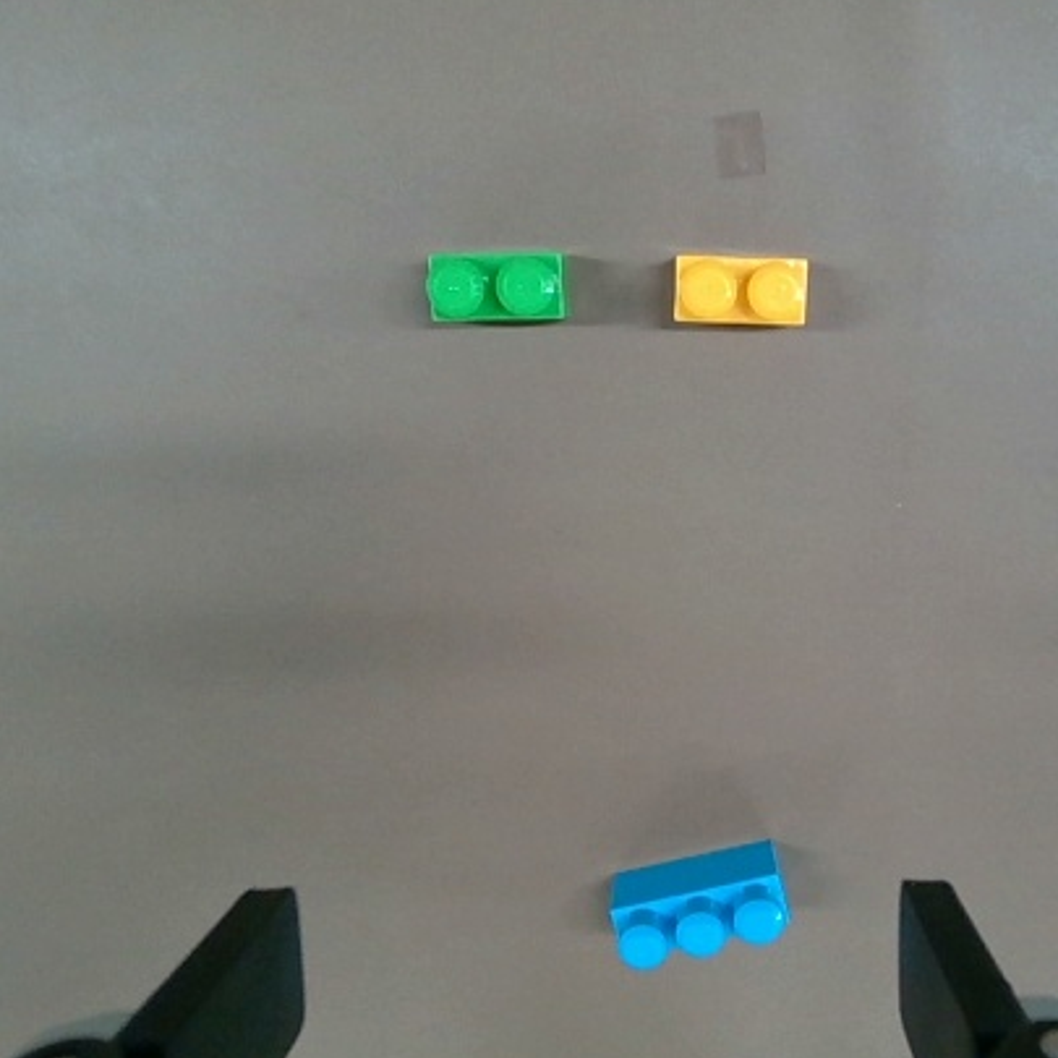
Prompt: If a crop box centered on the green brick near (471, 286) were slid until it was centered on the block near (693, 902), would it slide right or left?
Options: left | right
Response: right

Prompt: In a photo editor, should I drag the green brick near (471, 286) right or left to bring it horizontally closer to the block near (693, 902)?
Options: right | left
Response: right

Prompt: Using top-left origin pixel coordinates, which of the block near (693, 902) or the green brick near (471, 286) has the minimum vertical coordinate?
Options: the green brick | the block
Response: the green brick

